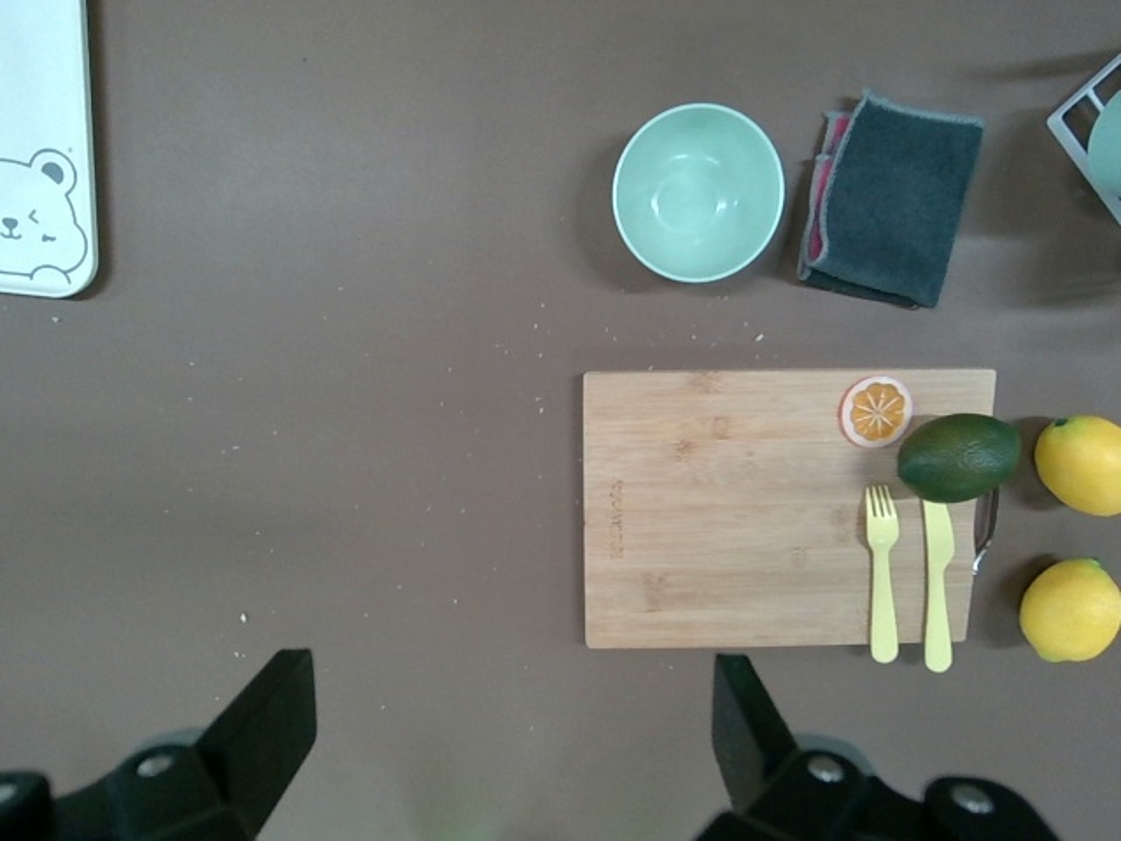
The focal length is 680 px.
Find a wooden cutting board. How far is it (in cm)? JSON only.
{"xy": [726, 480], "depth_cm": 55.0}
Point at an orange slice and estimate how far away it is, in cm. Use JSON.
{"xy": [878, 407], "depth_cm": 53.3}
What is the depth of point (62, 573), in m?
0.583
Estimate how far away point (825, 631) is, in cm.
57.6
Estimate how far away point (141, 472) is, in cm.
56.7
